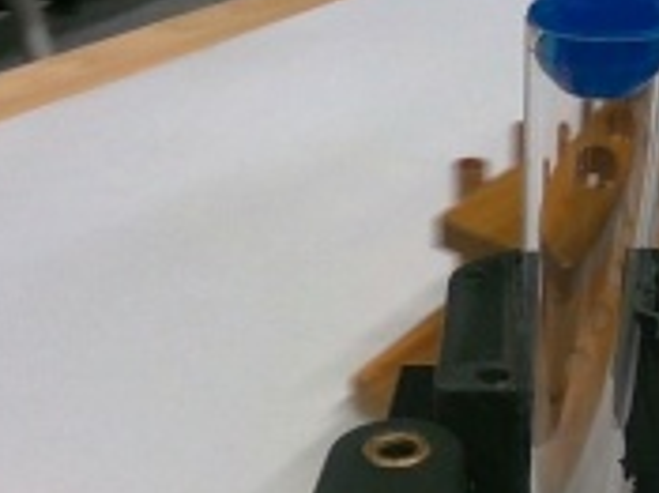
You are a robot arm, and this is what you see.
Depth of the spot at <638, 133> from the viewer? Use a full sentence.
The distance between the lens and the spot at <638, 133> is 0.064m.
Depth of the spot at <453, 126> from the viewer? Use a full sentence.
The distance between the lens and the spot at <453, 126> is 0.409m.
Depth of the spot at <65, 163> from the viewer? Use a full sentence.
The distance between the lens and the spot at <65, 163> is 0.397m.
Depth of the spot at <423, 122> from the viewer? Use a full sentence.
The distance between the lens and the spot at <423, 122> is 0.415m.
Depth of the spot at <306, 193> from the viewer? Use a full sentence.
The distance between the lens and the spot at <306, 193> is 0.365m.
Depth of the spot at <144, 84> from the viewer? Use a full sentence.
The distance between the lens and the spot at <144, 84> is 0.462m.
